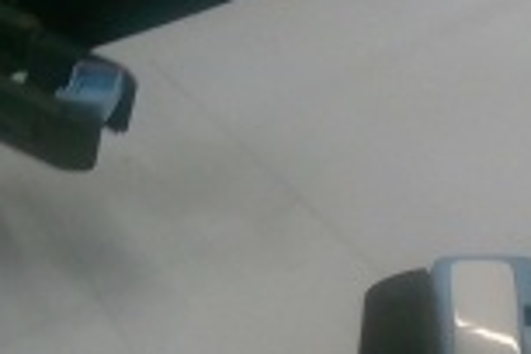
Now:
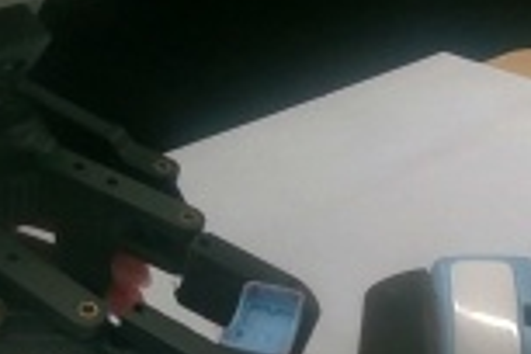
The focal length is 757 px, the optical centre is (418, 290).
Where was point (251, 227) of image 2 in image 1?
[272, 94]
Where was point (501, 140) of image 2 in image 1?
out of view
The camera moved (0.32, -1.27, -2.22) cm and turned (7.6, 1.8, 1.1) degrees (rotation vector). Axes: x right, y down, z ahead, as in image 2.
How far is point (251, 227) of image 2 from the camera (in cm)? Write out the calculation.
Match in image 1: (272, 94)
Lens distortion: small
Without the rotation = (272, 94) rotated by (-7.6, -1.8, -1.1) degrees = (248, 200)
Parallax in y = 200 − 227 = -27 px
Pixels from centre = 200 − 290 = -90 px
Depth = (focal length × move down − pixels from centre × move ahead) / parallax = (757 × (-1.27) − (-90) × (-2.22)) / (-27) = (-961.39 − 199.8) / (-27) = -1161.19 / (-27) = 43.0 cm
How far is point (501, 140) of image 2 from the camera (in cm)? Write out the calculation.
Match in image 1: out of view, so can't triangulate
Estimated depth ≈ 49.6 cm
